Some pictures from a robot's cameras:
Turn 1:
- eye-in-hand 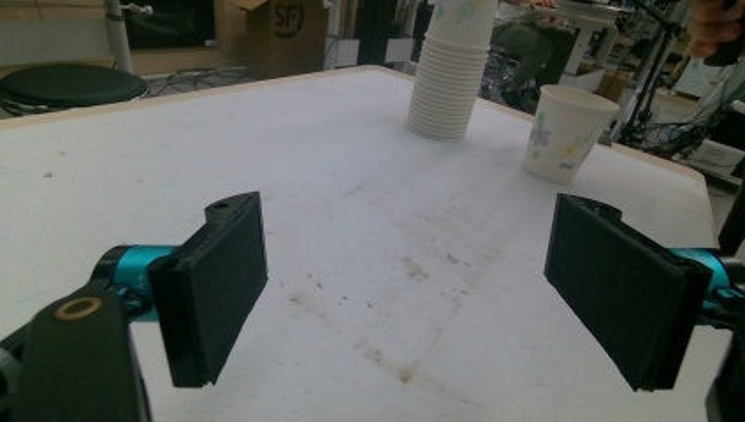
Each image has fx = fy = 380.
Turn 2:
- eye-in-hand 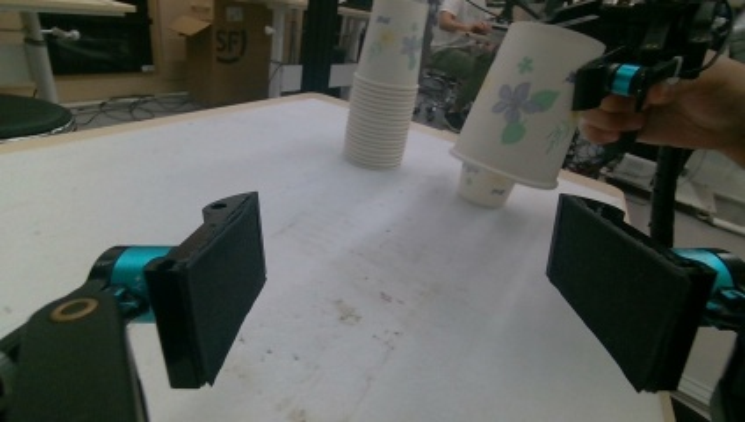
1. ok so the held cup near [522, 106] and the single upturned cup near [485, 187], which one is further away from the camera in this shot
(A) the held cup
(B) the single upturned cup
(B)
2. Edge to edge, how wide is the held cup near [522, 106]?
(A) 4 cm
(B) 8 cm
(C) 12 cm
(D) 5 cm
(D)
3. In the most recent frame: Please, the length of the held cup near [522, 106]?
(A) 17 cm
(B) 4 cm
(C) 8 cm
(C)
